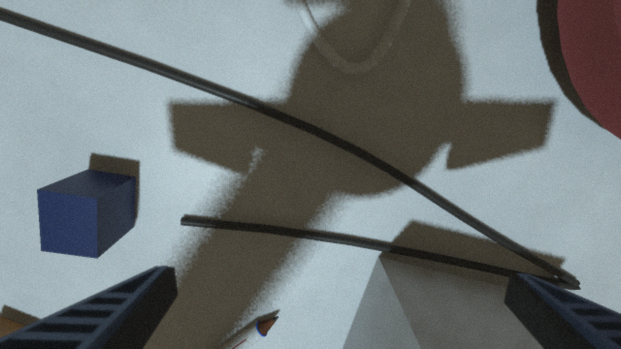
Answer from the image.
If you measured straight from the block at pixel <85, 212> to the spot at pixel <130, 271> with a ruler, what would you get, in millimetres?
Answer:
That's roughly 57 millimeters.
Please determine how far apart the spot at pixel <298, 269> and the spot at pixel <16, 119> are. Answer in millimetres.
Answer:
Just about 153 millimeters.
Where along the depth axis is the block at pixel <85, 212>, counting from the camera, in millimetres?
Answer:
Somewhere near 123 millimeters.
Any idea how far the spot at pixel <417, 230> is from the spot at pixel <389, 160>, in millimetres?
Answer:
I get 43 millimeters.
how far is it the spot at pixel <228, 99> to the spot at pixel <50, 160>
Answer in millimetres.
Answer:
Just about 92 millimeters.
